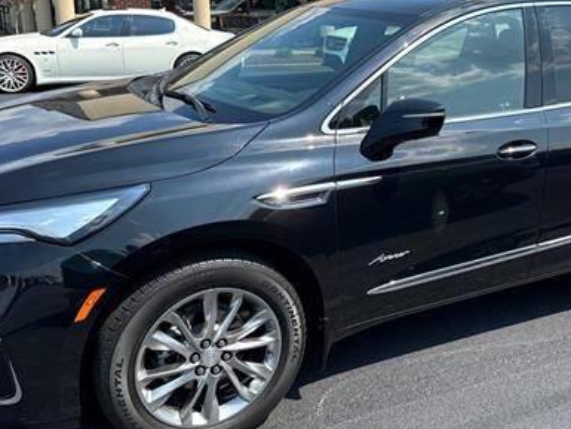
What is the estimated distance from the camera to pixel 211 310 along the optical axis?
106 inches

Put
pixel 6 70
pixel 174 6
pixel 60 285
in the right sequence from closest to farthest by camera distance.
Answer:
pixel 60 285, pixel 6 70, pixel 174 6

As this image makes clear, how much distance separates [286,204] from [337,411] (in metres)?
0.99

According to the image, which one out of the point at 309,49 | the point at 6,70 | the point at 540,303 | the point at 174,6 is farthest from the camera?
the point at 174,6

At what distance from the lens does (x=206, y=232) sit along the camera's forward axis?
257cm

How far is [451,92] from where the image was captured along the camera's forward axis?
310 centimetres

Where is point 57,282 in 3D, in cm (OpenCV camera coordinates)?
(-76, 23, 240)

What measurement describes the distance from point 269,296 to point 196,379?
427mm

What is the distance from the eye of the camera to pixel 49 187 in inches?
98.5

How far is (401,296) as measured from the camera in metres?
3.08

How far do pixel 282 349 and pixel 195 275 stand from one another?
53 cm

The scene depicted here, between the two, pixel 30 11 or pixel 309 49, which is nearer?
pixel 309 49

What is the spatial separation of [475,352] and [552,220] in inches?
30.9

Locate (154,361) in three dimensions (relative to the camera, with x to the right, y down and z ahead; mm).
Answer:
(-493, 560, 2697)

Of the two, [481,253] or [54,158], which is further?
[481,253]

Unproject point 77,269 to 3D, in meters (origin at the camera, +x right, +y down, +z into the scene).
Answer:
(-0.70, 0.19, 2.41)

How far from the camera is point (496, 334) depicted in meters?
3.65

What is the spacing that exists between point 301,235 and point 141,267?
629 millimetres

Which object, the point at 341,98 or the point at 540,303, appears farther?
the point at 540,303

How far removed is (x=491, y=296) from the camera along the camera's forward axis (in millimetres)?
4119

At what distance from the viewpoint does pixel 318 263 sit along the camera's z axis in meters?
2.82

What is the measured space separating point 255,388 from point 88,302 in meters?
0.79

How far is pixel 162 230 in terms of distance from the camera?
250 centimetres
